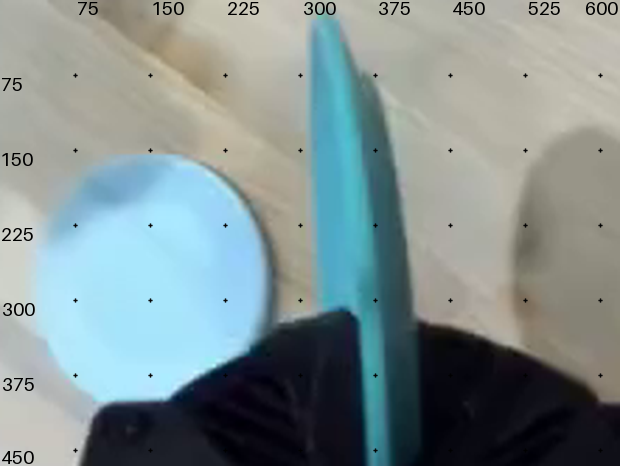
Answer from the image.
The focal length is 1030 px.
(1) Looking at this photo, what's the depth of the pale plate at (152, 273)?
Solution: 45.5 centimeters
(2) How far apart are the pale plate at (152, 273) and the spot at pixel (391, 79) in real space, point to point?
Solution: 13.4 centimeters
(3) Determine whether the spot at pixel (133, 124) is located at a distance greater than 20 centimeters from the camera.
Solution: Yes
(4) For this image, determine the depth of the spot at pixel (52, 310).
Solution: 47.3 centimeters
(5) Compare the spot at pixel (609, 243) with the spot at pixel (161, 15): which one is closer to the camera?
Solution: The spot at pixel (609, 243)
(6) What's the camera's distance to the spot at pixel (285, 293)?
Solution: 43.7 centimeters
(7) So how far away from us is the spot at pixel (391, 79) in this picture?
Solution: 42.2 centimeters
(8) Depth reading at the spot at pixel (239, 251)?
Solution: 43.8 centimeters
